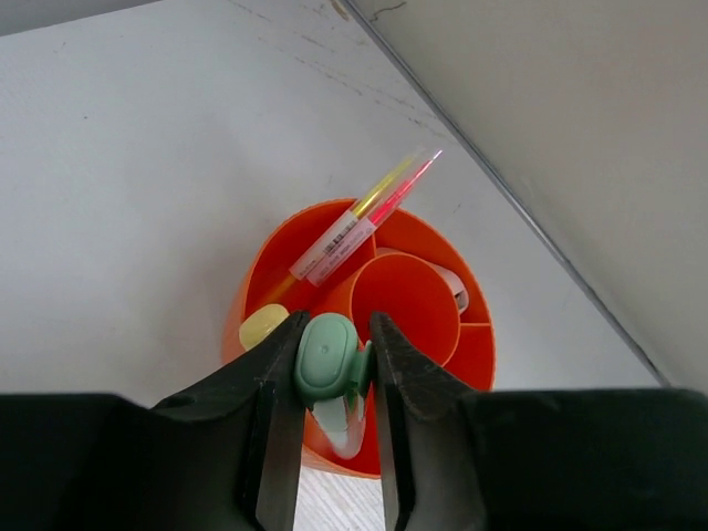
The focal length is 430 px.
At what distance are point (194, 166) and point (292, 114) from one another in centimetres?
10.2

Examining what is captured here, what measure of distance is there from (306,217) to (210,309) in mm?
100

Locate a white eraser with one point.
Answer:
[459, 292]

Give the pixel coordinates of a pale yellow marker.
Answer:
(263, 325)

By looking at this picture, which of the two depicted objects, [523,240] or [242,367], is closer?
[242,367]

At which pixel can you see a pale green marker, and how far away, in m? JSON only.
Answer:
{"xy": [329, 363], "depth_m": 0.113}

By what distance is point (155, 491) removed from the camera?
0.150ft

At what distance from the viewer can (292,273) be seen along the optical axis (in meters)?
0.246

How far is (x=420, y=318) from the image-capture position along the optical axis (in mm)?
240

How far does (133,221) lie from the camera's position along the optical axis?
0.282 m

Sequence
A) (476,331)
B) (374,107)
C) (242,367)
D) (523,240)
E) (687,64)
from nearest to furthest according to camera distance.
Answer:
(242,367) → (476,331) → (687,64) → (374,107) → (523,240)

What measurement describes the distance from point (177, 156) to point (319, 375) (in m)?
0.258

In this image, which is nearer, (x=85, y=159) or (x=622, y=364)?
(x=85, y=159)

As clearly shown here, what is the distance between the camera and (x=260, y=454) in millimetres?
76

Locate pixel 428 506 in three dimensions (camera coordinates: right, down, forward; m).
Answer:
(0.009, 0.028, 0.052)

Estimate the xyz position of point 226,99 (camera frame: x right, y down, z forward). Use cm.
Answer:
(-10.5, -13.9, 34.6)

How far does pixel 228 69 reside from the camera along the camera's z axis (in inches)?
14.08

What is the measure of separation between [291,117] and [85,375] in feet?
0.812

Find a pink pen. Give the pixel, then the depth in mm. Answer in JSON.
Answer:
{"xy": [383, 210], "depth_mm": 237}

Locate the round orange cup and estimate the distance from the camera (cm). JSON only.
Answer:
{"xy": [478, 352], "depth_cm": 25.8}

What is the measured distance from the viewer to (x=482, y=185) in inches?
17.49

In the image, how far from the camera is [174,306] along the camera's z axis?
0.903ft
